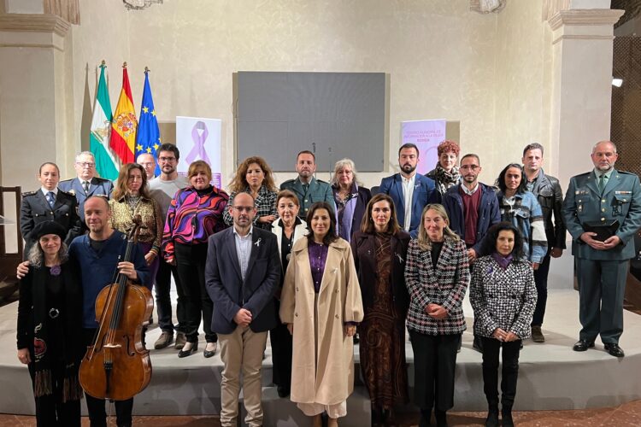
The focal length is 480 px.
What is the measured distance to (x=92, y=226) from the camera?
100 inches

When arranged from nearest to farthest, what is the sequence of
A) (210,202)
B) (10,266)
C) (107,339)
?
(107,339) → (210,202) → (10,266)

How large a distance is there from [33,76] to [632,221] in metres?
5.88

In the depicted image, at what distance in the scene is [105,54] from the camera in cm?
652

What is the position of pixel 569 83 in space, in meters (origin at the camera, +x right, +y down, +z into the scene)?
(2.87, -1.50, 5.57)

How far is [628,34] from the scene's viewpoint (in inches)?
291

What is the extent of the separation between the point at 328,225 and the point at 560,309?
3.10 metres

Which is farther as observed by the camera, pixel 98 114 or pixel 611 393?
pixel 98 114

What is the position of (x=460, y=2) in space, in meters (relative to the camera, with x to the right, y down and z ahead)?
(2.13, -3.22, 7.39)

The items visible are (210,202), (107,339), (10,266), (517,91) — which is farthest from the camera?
(517,91)

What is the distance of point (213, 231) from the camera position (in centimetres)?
325

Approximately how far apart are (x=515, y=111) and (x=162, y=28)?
532 centimetres

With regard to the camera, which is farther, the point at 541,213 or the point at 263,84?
the point at 263,84

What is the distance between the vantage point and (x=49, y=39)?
17.4 ft

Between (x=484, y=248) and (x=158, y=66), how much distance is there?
603 cm

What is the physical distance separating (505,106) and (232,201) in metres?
5.56

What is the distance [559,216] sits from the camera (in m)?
3.76

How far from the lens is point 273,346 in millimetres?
3096

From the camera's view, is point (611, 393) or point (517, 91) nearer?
point (611, 393)

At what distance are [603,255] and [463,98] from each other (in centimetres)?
462

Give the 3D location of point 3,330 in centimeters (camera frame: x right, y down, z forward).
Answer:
(-263, 97, 402)

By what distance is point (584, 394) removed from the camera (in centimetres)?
335

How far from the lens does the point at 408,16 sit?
7.41m
